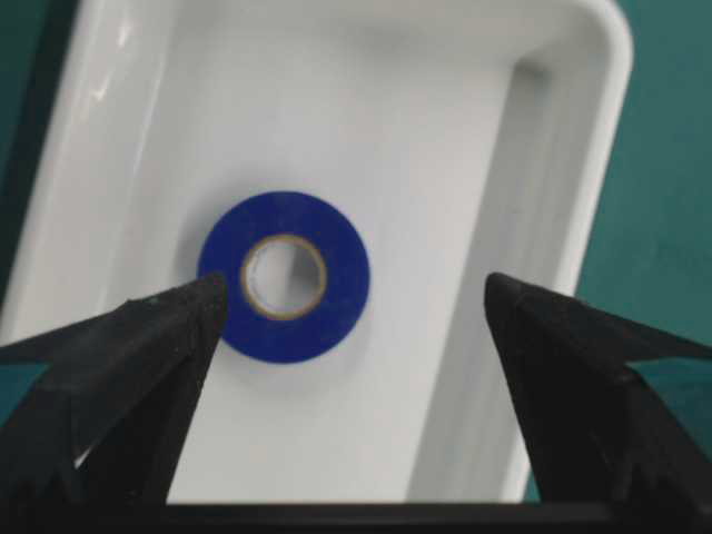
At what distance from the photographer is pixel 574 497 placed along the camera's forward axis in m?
0.12

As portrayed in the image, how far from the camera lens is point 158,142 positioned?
325mm

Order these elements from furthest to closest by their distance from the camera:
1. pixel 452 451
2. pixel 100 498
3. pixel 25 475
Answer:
1. pixel 452 451
2. pixel 100 498
3. pixel 25 475

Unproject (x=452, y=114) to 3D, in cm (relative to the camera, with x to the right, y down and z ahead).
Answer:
(4.9, -6.7, 32.1)

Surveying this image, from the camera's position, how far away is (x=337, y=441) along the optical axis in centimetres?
32.1

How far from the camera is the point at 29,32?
328 mm

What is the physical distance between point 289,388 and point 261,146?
111mm

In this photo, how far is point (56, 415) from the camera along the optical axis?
90mm

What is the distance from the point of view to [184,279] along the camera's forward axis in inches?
12.73

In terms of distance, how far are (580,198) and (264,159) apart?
13.9cm

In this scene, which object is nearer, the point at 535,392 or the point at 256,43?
the point at 535,392

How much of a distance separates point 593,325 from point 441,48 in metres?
0.23

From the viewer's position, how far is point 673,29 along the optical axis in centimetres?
31.9

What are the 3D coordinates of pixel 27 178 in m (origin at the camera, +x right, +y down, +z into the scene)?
(-0.147, -0.039, 0.327)

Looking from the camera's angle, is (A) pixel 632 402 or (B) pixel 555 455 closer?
(A) pixel 632 402

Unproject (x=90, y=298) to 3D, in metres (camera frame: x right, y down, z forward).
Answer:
(-0.114, 0.017, 0.318)

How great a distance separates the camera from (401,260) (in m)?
0.32

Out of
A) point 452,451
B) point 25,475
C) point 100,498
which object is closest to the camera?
point 25,475

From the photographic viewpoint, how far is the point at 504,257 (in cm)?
31.8

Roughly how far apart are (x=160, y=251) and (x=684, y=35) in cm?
25.8

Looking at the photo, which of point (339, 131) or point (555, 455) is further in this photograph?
point (339, 131)

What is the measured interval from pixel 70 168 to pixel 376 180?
0.13 meters

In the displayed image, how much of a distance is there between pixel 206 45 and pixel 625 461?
0.915ft
